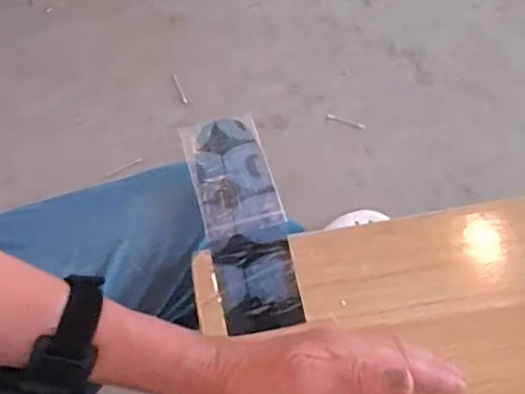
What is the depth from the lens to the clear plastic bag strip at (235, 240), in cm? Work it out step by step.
Edges: (226, 117), (276, 329)
Physical size parallel to the image plane ≈ 17.7 cm
Apparent size = √((276 − 226)² + (329 − 117)²) = 218 px
Focal length ≈ 560 px
Depth = focal length × physical size / apparent size = 560 × 17.7 / 218 = 45.5 cm
